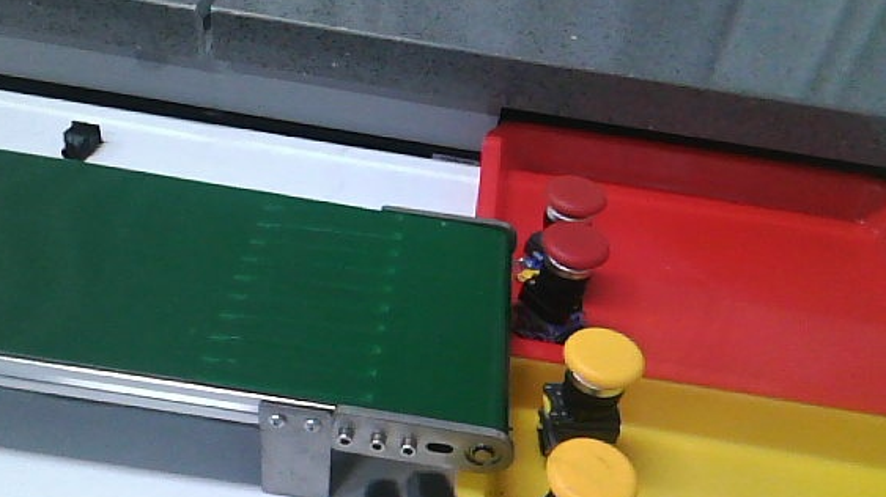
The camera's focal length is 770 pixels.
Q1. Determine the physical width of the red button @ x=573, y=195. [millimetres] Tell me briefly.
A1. The red button @ x=573, y=195 is roughly 34 millimetres across.

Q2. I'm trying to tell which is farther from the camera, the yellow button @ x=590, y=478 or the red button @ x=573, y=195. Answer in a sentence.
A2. Of the yellow button @ x=590, y=478 and the red button @ x=573, y=195, the one with the larger depth is the red button.

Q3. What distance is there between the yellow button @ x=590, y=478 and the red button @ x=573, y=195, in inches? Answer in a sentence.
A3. distance from the yellow button @ x=590, y=478 to the red button @ x=573, y=195 is roughly 7.9 inches

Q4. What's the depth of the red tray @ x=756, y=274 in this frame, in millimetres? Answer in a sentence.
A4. In this image, the depth of the red tray @ x=756, y=274 is roughly 545 millimetres.

